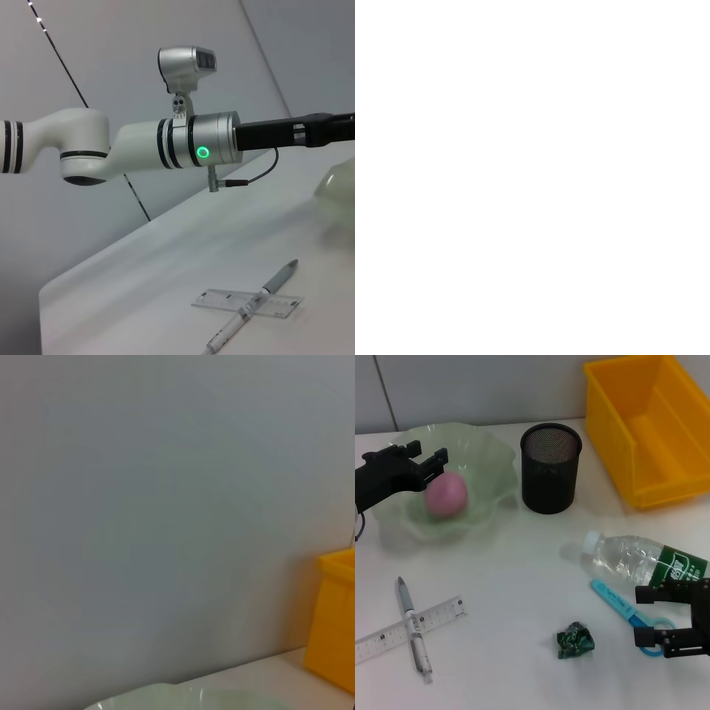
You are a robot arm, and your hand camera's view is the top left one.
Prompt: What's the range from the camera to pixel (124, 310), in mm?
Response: 582mm, roughly.

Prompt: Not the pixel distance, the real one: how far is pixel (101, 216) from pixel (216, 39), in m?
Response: I'd say 0.420m.

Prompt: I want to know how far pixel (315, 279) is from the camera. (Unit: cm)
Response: The camera is 44.5cm from pixel (315, 279).

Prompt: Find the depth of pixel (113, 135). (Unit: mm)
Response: It's about 878mm away.

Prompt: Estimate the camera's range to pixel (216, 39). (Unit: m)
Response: Depth: 0.896m.

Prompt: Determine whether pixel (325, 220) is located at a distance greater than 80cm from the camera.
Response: nope

